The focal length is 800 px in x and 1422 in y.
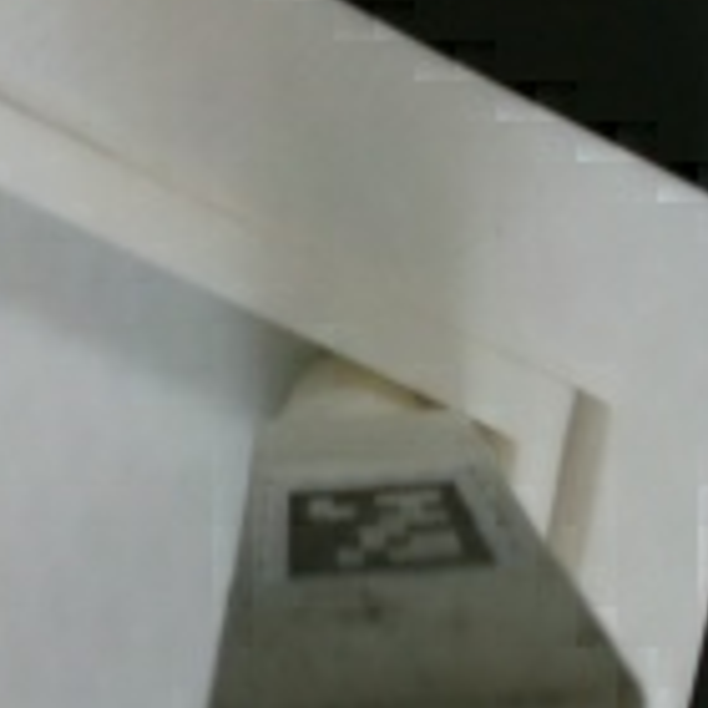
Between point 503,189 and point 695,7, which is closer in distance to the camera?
point 503,189

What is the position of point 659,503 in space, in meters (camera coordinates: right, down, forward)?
(0.045, 0.012, 0.119)

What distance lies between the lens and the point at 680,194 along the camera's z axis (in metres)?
0.115

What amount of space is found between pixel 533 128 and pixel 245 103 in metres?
0.040

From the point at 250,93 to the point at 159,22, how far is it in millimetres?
13

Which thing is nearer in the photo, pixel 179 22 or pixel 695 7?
pixel 179 22

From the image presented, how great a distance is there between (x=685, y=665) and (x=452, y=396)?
43mm

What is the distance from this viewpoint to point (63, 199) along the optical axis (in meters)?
0.113

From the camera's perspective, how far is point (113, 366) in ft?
0.464

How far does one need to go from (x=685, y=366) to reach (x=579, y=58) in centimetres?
3.9

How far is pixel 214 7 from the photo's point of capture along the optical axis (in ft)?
0.359

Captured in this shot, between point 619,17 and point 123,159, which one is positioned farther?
point 619,17

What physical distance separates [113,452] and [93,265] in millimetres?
19

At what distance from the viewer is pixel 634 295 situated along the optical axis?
0.116 meters

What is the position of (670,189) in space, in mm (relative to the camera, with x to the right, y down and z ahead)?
(45, -13, 115)

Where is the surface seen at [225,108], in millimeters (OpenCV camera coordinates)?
(-18, -19, 111)

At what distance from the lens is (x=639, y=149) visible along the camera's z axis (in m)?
0.142

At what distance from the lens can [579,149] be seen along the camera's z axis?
0.113m

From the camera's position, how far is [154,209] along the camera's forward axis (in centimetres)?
11.3

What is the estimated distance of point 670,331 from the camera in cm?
11.7

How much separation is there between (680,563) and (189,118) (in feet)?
0.265
